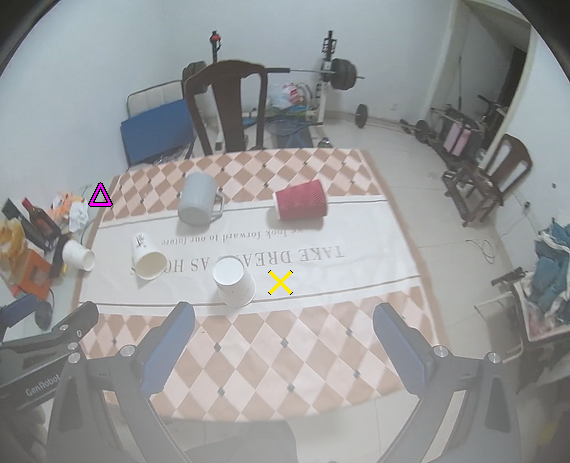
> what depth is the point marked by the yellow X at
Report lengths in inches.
16.5 inches.
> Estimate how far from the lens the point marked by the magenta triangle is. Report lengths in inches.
21.4 inches.
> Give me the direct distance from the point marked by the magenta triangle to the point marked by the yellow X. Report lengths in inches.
26.9 inches.
